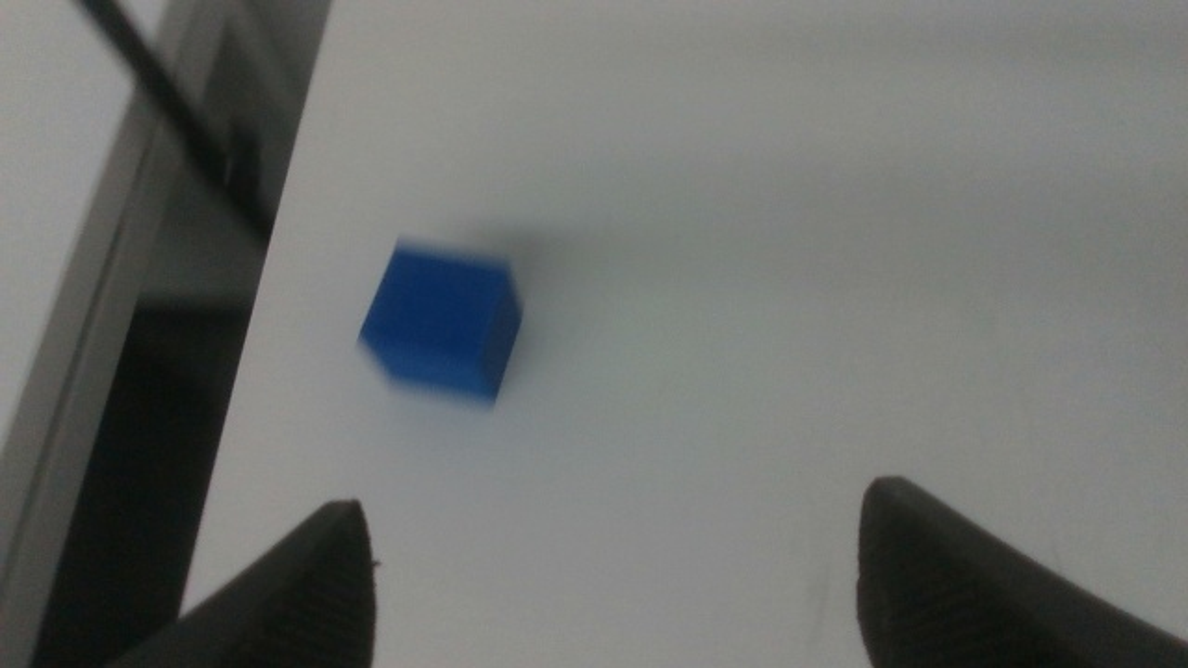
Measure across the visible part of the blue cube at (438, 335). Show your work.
Actual span: about 6.0 cm
Opposite edges: (427, 386), (456, 254)
Span in the image = sqrt((456 - 427)^2 + (386 - 254)^2) = 135 px
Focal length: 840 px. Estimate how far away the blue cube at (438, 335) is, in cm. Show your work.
Depth = focal length * actual span / span in the image = 840 * 6.0 / 135 = 37.3 cm
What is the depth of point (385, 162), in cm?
44.1
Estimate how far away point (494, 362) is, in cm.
36.0
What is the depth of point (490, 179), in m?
0.433
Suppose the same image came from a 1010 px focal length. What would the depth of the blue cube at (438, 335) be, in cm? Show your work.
Depth = focal length * actual span / span in the image = 1010 * 6.0 / 135 = 44.9 cm
